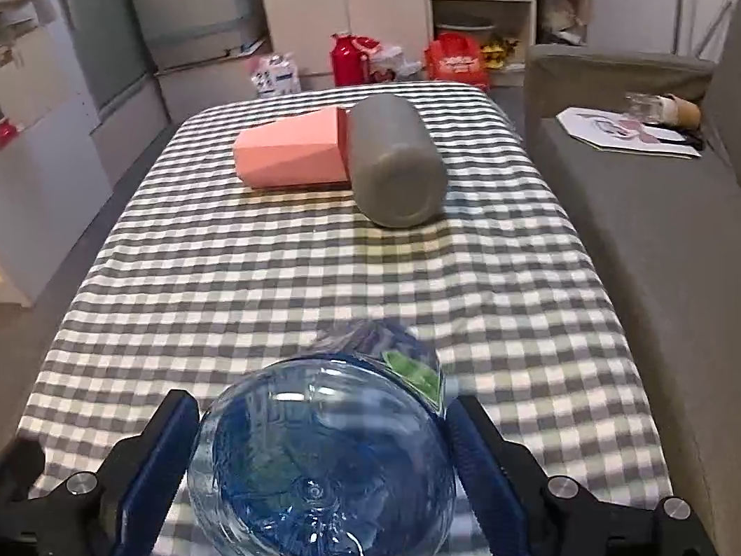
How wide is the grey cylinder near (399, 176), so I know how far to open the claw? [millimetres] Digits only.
63
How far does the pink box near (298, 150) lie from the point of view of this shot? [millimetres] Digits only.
335
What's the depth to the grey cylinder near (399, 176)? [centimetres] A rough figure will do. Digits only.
28
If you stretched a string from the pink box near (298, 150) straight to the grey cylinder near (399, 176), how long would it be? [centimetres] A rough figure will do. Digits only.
10
